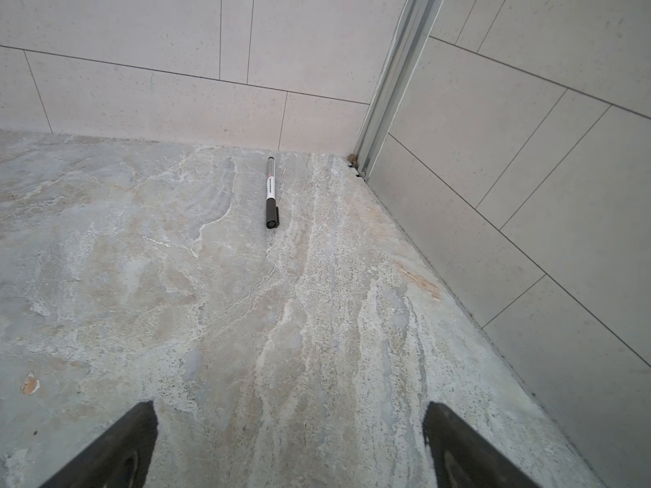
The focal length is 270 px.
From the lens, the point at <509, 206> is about 295mm away.
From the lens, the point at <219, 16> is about 316mm away.
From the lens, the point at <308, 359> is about 194mm away.
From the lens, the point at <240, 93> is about 369mm away.
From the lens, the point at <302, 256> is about 269mm away.
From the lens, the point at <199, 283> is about 212mm away.
